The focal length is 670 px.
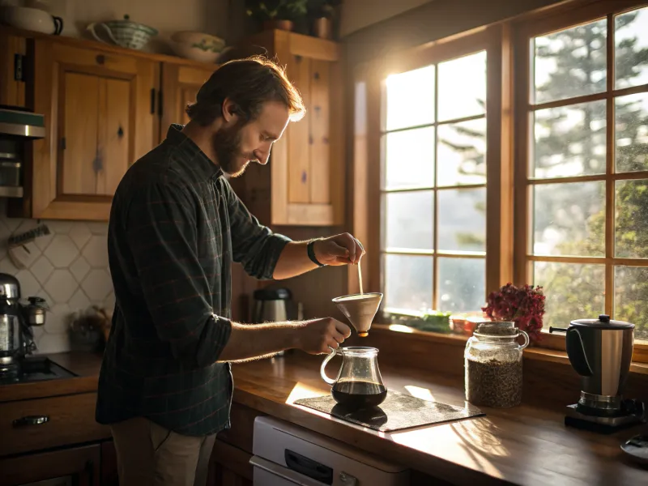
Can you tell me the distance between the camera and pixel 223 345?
5.05ft

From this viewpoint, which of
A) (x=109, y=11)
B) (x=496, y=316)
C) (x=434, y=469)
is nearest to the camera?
(x=434, y=469)

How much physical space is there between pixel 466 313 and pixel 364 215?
70 cm

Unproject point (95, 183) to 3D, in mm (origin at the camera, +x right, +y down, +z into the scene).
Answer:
(-930, -242, 2703)

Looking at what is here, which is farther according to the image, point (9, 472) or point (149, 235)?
point (9, 472)

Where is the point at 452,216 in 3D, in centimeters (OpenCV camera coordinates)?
(51, -10, 262)

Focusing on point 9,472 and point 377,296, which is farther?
point 9,472

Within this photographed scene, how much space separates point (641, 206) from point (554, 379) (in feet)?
1.95

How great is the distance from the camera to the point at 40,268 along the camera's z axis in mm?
2881

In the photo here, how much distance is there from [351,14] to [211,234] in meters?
1.65

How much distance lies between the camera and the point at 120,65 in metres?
2.74

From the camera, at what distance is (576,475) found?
137 centimetres

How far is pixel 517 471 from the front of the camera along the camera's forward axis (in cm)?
140

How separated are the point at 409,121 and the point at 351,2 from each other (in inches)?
24.2

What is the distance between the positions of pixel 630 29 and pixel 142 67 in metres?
1.86

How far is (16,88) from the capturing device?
2.52 m

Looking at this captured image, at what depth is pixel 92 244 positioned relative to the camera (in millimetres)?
3018

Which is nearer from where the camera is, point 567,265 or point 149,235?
point 149,235

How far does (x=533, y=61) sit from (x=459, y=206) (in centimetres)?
60

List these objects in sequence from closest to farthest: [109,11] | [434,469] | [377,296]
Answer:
1. [434,469]
2. [377,296]
3. [109,11]

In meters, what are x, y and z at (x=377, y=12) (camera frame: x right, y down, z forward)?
(0.22, -0.97, 2.81)

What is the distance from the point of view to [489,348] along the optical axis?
1.98 meters

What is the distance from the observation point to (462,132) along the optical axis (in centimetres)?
259
